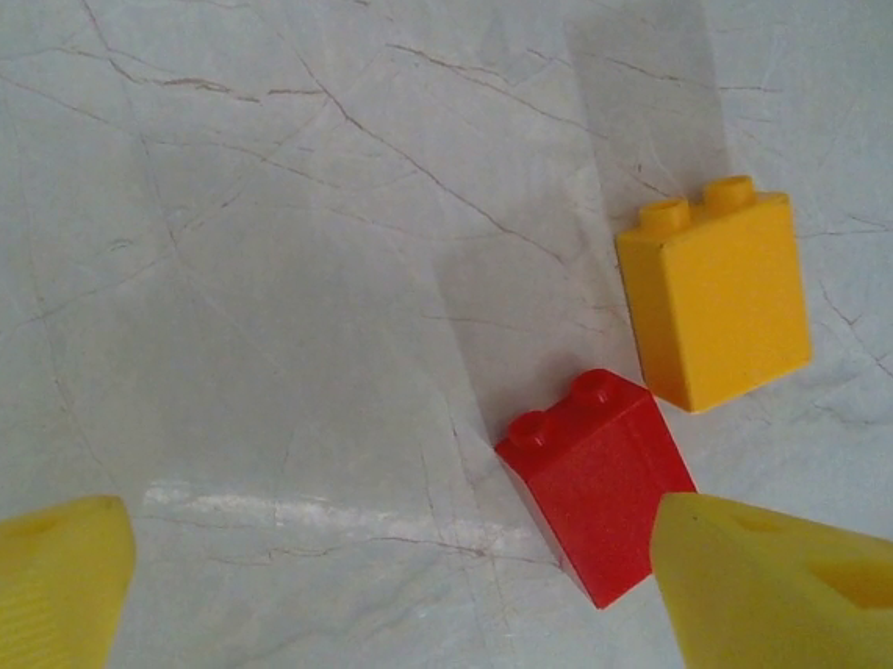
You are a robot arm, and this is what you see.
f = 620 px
With x growing to the right, is centre_x minus the yellow brick near (710, 269)'s x greater than zero? No
Say the red lego near (595, 458) is blown leftward. Does it drift toward the middle or the edge of the image? The middle
